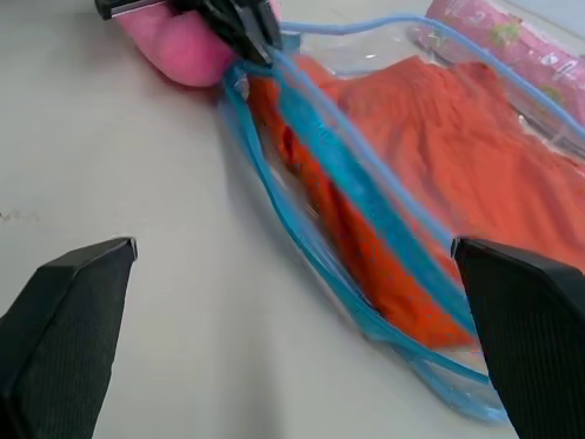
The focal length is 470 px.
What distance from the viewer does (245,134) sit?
0.849ft

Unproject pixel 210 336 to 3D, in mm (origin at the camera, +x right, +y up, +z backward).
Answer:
(-32, -45, -180)

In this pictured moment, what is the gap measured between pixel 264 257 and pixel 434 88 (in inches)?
6.84

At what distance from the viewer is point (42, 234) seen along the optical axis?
18.5cm

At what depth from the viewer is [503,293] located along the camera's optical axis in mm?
85

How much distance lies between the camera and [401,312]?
7.58 inches

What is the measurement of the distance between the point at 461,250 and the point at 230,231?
13.8 centimetres

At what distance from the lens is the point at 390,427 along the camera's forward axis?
6.78 inches

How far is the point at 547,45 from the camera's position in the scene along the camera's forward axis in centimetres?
40.1

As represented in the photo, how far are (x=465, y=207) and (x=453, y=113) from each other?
0.083m

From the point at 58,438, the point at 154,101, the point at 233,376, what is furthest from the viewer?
the point at 154,101

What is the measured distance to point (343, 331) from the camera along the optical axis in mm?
198

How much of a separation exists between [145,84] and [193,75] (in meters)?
0.032

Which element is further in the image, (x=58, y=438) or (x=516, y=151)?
(x=516, y=151)

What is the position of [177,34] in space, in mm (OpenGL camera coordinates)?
(-63, 101, -248)

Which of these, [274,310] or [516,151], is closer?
[274,310]

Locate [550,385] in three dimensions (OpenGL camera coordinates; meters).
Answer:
(0.038, -0.025, -0.072)

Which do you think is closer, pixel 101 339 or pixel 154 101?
pixel 101 339

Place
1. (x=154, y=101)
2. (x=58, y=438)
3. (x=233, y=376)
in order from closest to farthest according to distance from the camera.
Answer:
(x=58, y=438), (x=233, y=376), (x=154, y=101)

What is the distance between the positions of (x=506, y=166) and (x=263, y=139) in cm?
14.2

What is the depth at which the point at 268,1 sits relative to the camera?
0.234 m

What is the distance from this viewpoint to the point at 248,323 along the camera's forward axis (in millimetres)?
189
